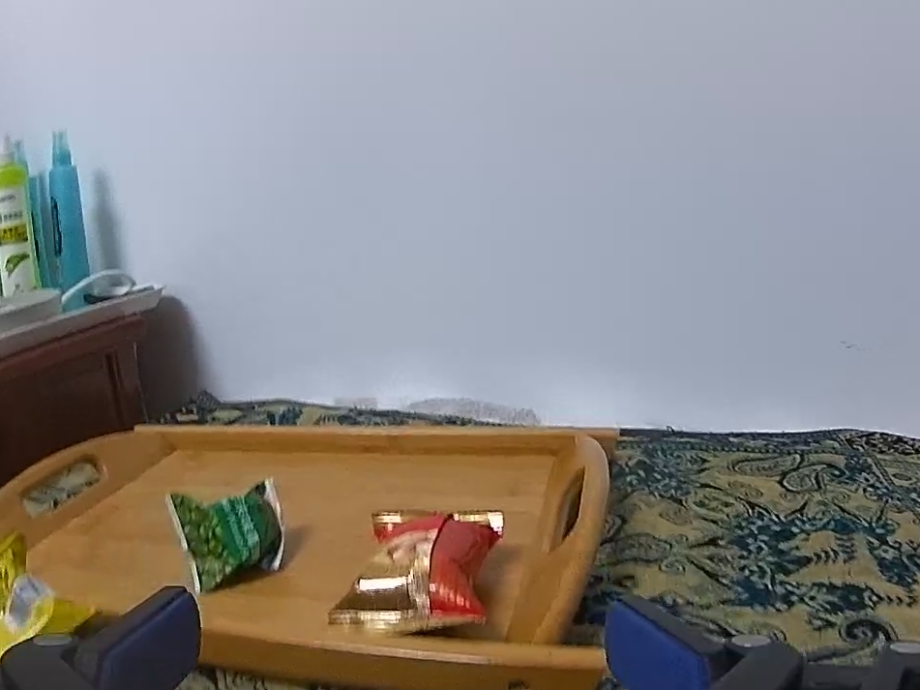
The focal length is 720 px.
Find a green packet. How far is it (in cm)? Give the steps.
Location: (227, 538)
Edges: (181, 544), (281, 521)
Size in pixels = sqrt((281 - 181)^2 + (544 - 521)^2) = 103 px
Actual size: about 5.3 cm
Depth = focal length * actual size / size in pixels = 720 * 5.3 / 103 = 37.0 cm
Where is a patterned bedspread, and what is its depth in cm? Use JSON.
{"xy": [840, 542], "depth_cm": 33.5}
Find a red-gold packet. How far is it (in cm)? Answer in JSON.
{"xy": [415, 585], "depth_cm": 27.5}
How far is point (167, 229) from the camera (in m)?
0.76
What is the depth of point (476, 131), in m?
0.60
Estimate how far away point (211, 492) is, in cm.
46.7
